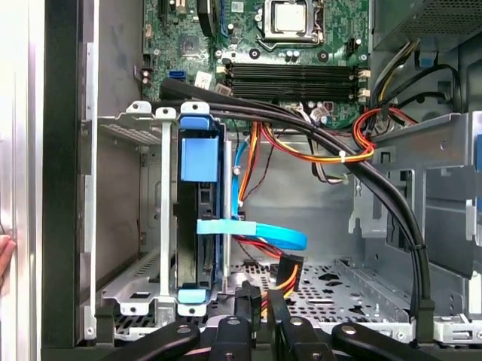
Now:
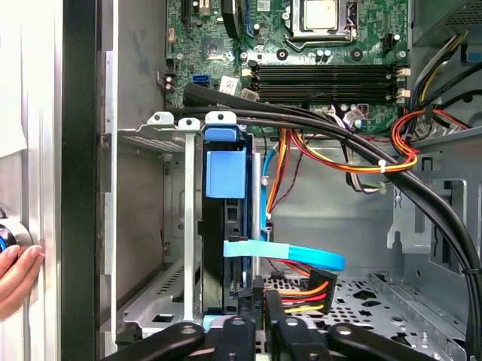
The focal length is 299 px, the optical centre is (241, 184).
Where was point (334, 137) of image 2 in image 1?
[300, 130]
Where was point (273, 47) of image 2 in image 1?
[246, 47]
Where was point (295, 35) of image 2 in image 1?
[267, 36]
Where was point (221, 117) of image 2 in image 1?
[195, 107]
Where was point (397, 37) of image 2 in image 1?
[359, 41]
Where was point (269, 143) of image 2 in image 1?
[241, 136]
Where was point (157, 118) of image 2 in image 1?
[136, 107]
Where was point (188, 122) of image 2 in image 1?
[165, 111]
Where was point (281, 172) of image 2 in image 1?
[252, 163]
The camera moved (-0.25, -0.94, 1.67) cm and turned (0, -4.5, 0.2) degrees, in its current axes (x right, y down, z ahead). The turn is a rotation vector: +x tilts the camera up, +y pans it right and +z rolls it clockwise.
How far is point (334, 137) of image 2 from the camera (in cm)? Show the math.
Same point in image 1: (300, 130)
Lens distortion: small
Corrected for the turn = (300, 130) rotated by (0, 4.5, -0.2) degrees = (325, 129)
Parallax in x = 325 - 334 = -9 px, too small to triangulate
Depth ≈ 24.3 cm
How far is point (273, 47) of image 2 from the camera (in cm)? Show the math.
Same point in image 1: (246, 47)
Lens distortion: small
Corrected for the turn = (246, 47) rotated by (0, 4.5, -0.2) degrees = (269, 46)
Parallax in x = 269 - 273 = -4 px, too small to triangulate
Depth ≈ 30.3 cm
